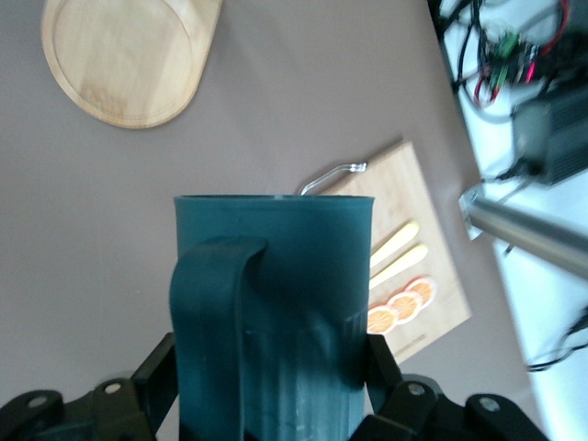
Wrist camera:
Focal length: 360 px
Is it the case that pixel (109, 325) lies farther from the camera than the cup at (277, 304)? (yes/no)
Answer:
Yes
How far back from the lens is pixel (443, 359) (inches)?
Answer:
About 24.7 in
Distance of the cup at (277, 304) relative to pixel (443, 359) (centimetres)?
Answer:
About 61.8 cm
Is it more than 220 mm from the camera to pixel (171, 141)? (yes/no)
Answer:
Yes
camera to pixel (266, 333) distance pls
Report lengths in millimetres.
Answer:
About 112 mm
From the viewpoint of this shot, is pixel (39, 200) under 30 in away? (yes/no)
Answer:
Yes
